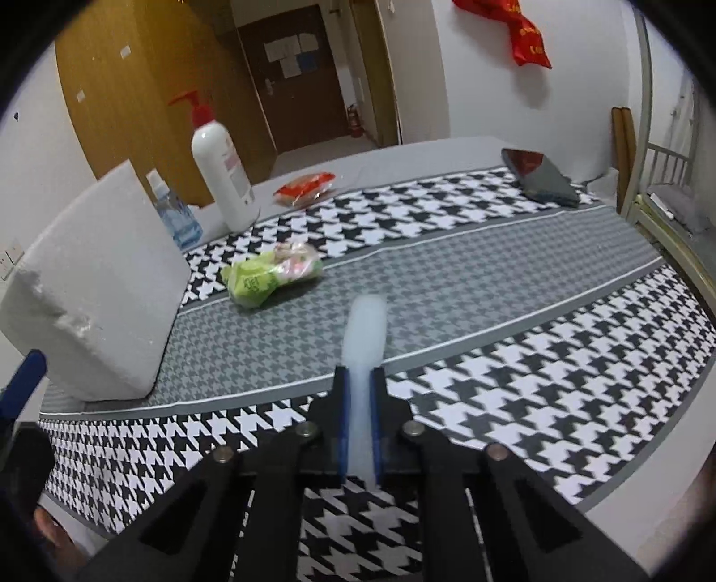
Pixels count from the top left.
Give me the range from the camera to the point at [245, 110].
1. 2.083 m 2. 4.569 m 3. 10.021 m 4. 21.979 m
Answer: 1
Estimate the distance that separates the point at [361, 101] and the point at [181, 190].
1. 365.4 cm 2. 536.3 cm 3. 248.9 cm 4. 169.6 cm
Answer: 3
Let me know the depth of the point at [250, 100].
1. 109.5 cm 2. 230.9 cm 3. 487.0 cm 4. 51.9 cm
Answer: 2
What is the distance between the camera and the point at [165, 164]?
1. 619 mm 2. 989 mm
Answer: 2
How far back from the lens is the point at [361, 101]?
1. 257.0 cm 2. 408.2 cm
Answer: 1
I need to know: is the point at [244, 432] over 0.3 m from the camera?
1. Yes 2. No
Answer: 2
